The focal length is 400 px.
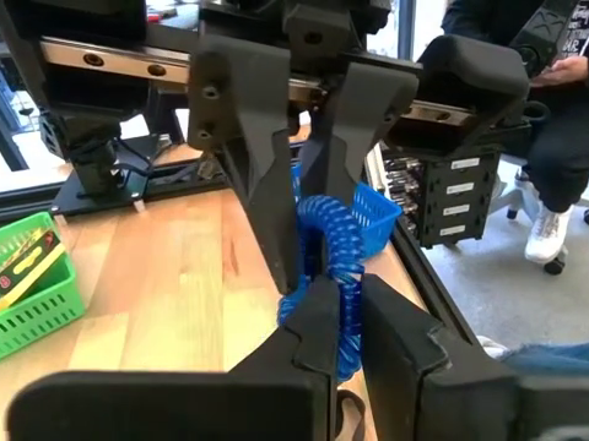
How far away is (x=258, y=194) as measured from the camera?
0.128 meters

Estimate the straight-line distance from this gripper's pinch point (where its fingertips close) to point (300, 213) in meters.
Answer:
0.034

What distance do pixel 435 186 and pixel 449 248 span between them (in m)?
1.068

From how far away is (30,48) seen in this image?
0.416 feet

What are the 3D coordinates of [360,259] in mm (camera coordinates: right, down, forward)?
(18, 11, 108)

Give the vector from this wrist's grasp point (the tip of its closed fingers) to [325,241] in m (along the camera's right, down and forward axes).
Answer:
(-0.005, -0.014, 0.013)

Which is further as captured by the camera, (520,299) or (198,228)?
(520,299)

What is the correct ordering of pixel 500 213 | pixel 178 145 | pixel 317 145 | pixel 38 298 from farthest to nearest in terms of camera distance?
pixel 500 213
pixel 178 145
pixel 38 298
pixel 317 145

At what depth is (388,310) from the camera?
0.265 ft

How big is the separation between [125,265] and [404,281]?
1.041 feet

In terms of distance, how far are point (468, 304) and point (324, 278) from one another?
1410 mm

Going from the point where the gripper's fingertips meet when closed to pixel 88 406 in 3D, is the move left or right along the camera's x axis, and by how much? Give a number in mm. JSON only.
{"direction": "left", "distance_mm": 33}

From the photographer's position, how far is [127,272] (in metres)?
0.460

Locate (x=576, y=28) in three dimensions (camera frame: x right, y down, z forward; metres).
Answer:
(0.774, -0.528, 1.057)

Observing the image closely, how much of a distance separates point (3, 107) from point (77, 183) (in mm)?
1903

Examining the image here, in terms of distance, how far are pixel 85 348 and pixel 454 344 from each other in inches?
15.67

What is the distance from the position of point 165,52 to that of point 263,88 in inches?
1.67

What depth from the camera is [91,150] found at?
527 millimetres

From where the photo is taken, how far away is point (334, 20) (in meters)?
0.140

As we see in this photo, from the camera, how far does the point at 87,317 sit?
1.341 ft

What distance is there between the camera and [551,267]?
141.1 cm

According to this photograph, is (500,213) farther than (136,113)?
Yes

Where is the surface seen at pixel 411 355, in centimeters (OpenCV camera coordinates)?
(1.9, 2.2, 6.3)

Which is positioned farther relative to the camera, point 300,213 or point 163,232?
point 163,232

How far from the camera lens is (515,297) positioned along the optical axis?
4.439 feet

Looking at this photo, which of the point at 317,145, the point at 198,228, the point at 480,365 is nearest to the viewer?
the point at 480,365

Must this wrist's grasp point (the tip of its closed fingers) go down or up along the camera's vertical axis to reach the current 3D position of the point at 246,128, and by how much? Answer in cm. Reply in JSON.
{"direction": "up", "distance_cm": 5.0}
